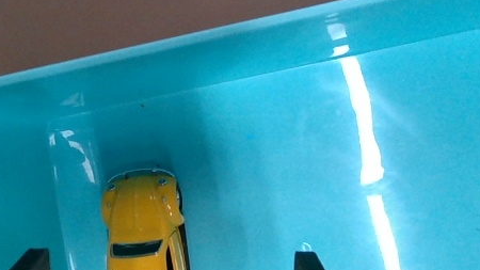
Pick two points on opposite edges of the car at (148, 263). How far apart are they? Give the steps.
Physical span ≈ 4.7 cm
Endpoints: (106, 269), (188, 258)
Apparent span = √((188 − 106)² + (269 − 258)²) = 83 px
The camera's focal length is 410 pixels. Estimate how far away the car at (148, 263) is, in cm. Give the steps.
Distance = focal length × physical span ÷ apparent span = 410 × 4.7 ÷ 83 = 23.2 cm
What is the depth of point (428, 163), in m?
0.23
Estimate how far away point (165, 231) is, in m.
0.22
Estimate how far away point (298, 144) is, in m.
0.24
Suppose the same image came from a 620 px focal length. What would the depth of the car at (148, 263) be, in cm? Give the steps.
Distance = focal length × physical span ÷ apparent span = 620 × 4.7 ÷ 83 = 35.1 cm
